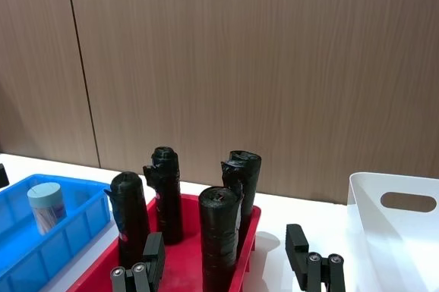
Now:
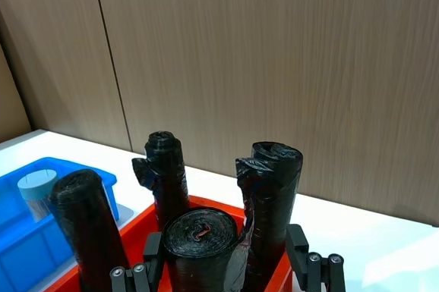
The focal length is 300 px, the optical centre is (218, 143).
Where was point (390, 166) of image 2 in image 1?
[307, 166]
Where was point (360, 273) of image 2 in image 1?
hidden
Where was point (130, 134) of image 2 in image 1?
[99, 153]
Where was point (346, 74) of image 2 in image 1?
[277, 106]
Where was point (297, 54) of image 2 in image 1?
[244, 92]
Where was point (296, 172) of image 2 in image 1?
[258, 168]
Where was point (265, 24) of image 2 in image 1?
[222, 70]
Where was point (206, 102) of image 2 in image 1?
[174, 124]
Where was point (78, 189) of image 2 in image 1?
[131, 183]
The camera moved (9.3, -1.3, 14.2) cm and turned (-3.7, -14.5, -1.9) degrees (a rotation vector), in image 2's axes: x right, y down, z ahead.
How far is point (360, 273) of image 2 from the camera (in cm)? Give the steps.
Match in image 1: hidden, so can't triangulate
Depth ≈ 33.3 cm
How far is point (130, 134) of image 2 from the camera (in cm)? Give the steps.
Match in image 1: (99, 153)
Lens distortion: small
Corrected for the turn = (99, 153) rotated by (3.7, 14.5, 1.9) degrees = (180, 131)
Shift in x = 180 - 130 = 50 px
Pixels from centre = 180 - 218 = -38 px
Depth = (focal length × move right - pixels from centre × move ahead) / shift = (300 × 9.3 - (-38) × 14.2) / 50 = (2790 - (-539.6)) / 50 = 3329.6 / 50 = 66.6 cm
